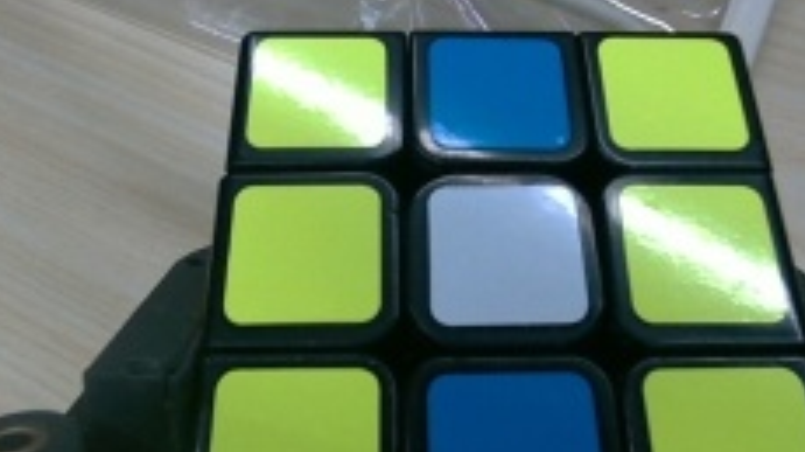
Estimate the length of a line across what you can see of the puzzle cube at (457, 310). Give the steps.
Physical size ≈ 5.0 cm
Endpoints: (208, 310), (796, 310)
Size in the image = 796 − 208 = 588 px
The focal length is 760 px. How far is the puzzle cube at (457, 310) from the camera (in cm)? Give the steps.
Distance = focal length × physical size ÷ size in the image = 760 × 5.0 ÷ 588 = 6.5 cm
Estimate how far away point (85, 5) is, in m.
0.209
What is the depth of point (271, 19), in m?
0.204
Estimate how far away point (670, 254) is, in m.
0.067
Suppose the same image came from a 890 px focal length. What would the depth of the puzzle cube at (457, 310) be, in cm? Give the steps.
Distance = focal length × physical size ÷ size in the image = 890 × 5.0 ÷ 588 = 7.6 cm
